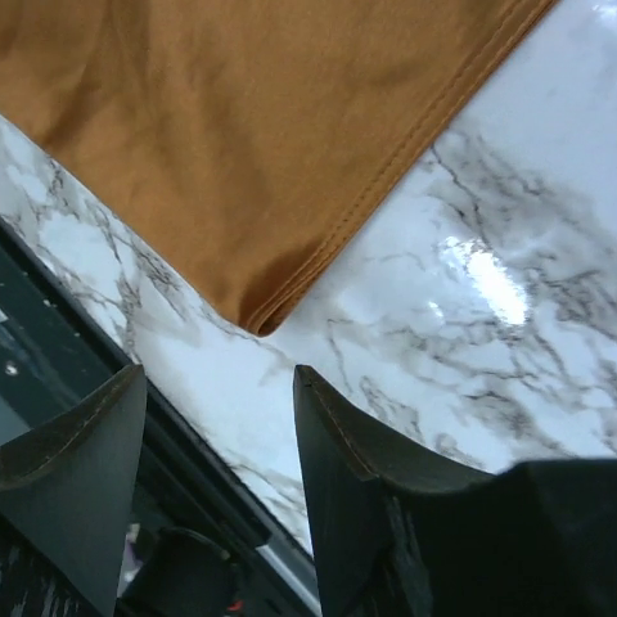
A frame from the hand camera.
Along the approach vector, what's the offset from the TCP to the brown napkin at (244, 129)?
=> about 93 millimeters
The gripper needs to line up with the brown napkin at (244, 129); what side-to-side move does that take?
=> 9 millimeters right
